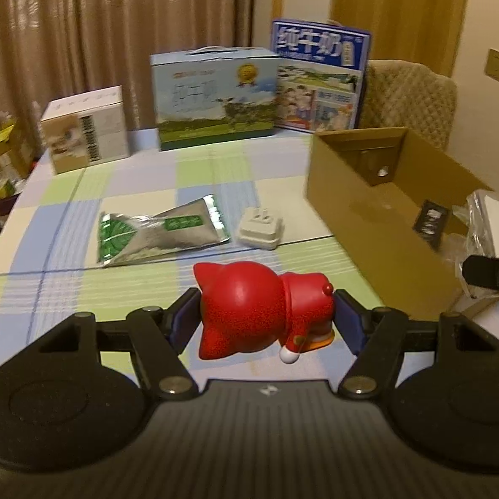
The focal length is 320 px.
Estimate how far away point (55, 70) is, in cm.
113.9
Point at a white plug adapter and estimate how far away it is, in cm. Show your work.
Position in the image: (261, 229)
Endpoints: (238, 223), (283, 232)
Apparent size = sqrt((283 - 238)^2 + (232 - 223)^2) = 46 px
True size ≈ 7.0 cm
Distance from the camera = focal length * true size / apparent size = 320 * 7.0 / 46 = 48.7 cm
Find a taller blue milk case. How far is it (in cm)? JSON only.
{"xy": [319, 78], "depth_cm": 67.7}
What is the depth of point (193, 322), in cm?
12.7
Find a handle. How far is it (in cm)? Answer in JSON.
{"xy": [215, 49], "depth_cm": 63.3}
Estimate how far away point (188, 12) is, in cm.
119.6
